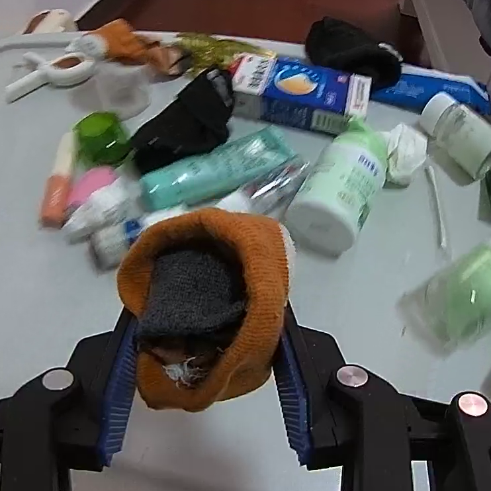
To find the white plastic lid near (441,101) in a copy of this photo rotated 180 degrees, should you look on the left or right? left
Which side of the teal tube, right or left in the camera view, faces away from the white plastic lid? left
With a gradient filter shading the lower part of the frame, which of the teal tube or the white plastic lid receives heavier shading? the teal tube
